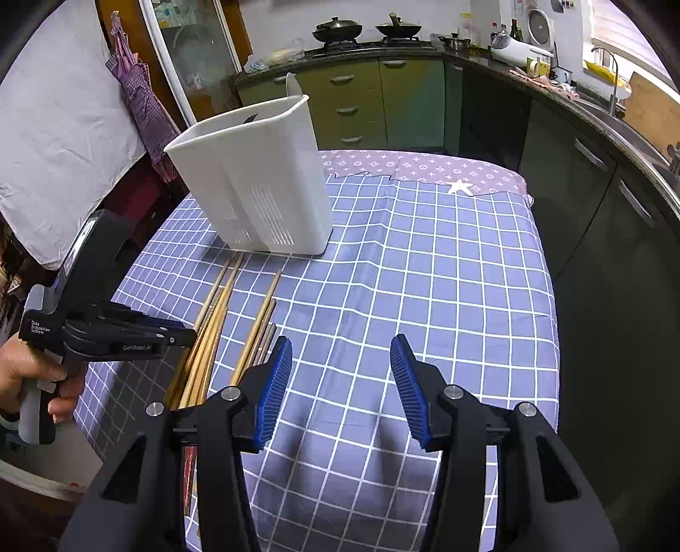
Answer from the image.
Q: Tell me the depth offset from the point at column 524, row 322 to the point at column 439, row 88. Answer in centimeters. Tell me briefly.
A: Roughly 101.4 centimeters farther from the camera.
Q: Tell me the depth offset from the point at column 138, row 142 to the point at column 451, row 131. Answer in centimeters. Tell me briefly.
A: Roughly 45.4 centimeters farther from the camera.
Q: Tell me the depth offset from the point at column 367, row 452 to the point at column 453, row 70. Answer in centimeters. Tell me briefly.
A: Roughly 81.9 centimeters farther from the camera.
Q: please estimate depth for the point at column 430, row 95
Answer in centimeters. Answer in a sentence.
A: I'd say 125.9 centimeters.
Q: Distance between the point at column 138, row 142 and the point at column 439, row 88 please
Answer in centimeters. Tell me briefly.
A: Close to 172.3 centimeters.
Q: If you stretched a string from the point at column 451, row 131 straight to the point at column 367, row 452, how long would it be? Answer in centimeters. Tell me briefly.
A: About 171.7 centimeters apart.
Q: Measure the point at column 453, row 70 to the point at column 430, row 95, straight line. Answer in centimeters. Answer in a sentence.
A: It comes to 28.2 centimeters.
